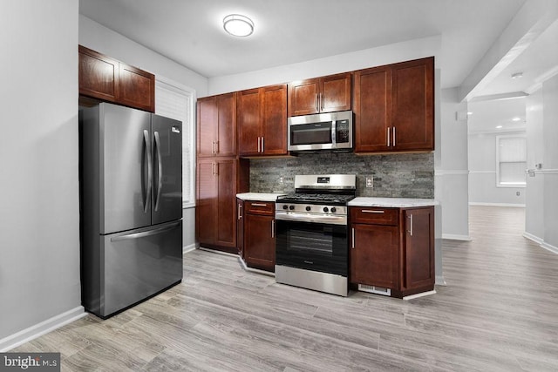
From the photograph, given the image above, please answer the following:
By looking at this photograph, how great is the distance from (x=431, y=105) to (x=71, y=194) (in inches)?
140

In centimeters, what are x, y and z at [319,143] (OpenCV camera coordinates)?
(51, -54, 331)

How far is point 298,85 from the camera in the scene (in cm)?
347

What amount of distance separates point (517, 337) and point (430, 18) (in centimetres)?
303

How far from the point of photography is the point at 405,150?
2.95m

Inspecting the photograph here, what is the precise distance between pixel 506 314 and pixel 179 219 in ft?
10.8

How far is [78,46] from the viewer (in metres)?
2.30

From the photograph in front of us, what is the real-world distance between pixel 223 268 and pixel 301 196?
4.68 feet

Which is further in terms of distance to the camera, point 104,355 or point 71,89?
point 71,89

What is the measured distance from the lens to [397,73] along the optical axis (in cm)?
294

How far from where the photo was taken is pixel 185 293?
2781 millimetres

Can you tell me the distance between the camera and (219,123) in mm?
4094

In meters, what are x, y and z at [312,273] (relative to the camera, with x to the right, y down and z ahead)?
(0.37, 0.96, 2.88)

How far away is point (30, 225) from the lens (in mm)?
1974

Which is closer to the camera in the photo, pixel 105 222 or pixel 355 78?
pixel 105 222

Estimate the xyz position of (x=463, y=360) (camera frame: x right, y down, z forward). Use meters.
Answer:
(1.22, 1.15, 1.74)

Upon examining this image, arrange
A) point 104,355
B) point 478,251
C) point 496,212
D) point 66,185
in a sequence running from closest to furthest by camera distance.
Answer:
point 104,355 < point 66,185 < point 478,251 < point 496,212

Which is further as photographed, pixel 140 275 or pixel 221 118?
pixel 221 118

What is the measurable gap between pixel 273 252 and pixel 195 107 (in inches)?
107

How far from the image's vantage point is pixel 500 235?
17.4 ft

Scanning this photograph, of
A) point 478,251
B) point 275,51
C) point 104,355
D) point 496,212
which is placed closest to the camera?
point 104,355

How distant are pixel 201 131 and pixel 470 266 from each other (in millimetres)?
4364

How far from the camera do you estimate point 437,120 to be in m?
3.02
